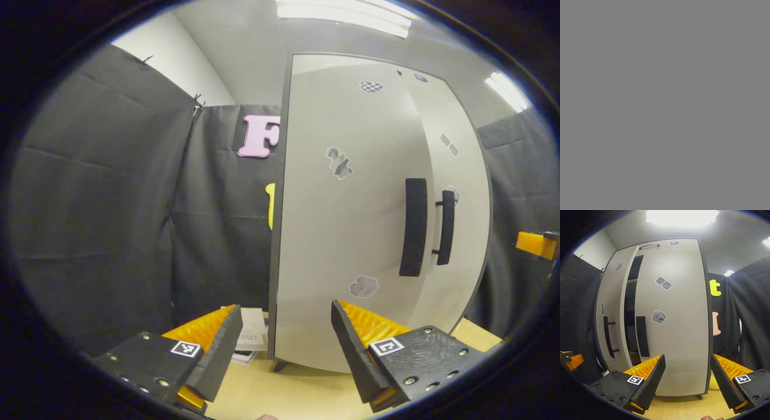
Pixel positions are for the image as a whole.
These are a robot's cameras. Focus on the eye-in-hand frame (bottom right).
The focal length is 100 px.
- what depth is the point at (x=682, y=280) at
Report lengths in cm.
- About 28.6 cm from the camera.
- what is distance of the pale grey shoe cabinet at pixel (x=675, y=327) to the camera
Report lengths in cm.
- The camera is 27.5 cm from the pale grey shoe cabinet at pixel (x=675, y=327).
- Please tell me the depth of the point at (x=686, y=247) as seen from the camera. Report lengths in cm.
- 31.0 cm or so.
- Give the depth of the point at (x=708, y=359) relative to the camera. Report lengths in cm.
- The depth is 26.6 cm.
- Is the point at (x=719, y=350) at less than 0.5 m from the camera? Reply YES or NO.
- NO.
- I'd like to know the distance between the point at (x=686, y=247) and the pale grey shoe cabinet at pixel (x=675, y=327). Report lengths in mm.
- About 398 mm, straight-line.
